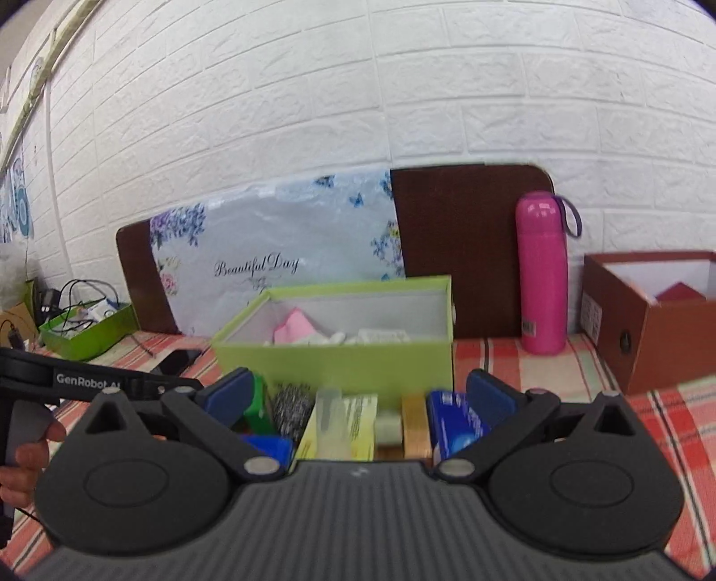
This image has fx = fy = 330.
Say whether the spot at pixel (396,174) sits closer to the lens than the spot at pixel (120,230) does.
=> Yes
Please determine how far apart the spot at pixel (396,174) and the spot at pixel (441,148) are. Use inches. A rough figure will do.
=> It's about 3 inches.
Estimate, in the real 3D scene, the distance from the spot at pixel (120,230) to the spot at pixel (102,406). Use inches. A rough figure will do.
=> Close to 30 inches.
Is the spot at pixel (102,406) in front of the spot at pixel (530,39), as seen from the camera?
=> Yes
